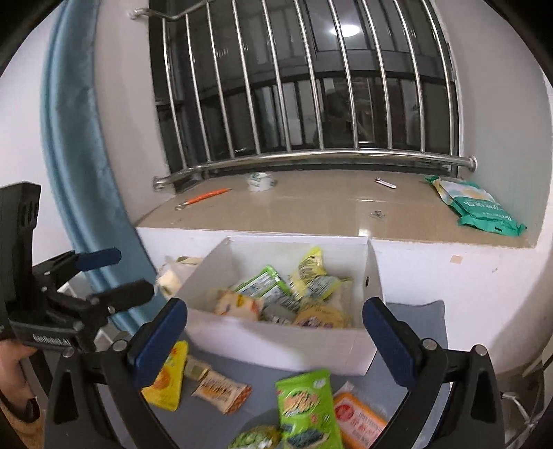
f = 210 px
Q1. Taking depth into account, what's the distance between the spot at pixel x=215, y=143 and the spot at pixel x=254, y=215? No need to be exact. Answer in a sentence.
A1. The vector from the spot at pixel x=215, y=143 to the spot at pixel x=254, y=215 has a length of 22 inches.

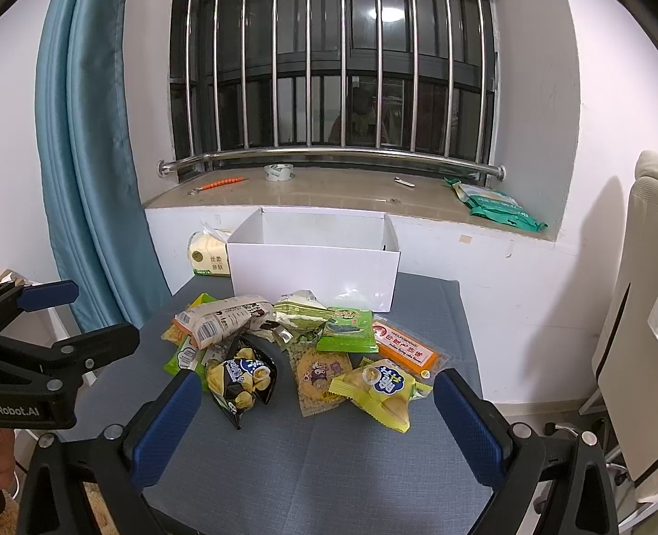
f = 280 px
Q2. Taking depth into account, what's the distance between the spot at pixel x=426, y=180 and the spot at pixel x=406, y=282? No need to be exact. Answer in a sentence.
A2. The vector from the spot at pixel x=426, y=180 to the spot at pixel x=406, y=282 has a length of 23 inches.

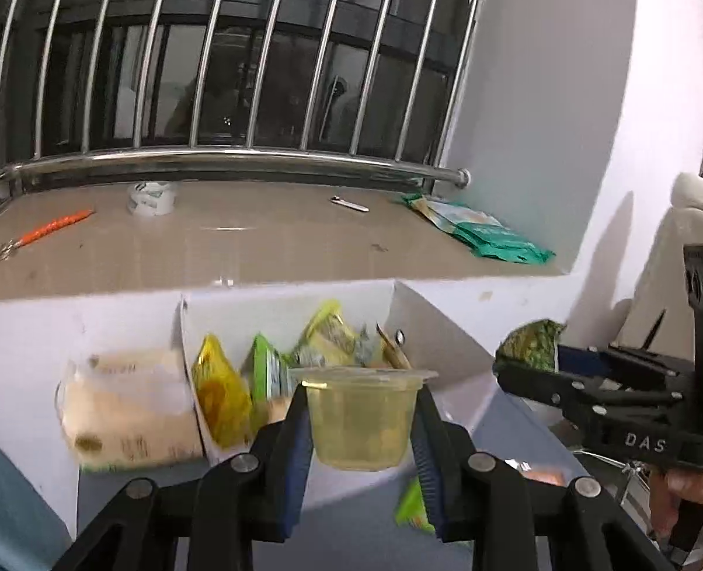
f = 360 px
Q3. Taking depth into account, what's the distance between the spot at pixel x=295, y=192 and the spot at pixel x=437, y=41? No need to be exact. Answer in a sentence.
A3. The vector from the spot at pixel x=295, y=192 to the spot at pixel x=437, y=41 has a length of 24 inches.

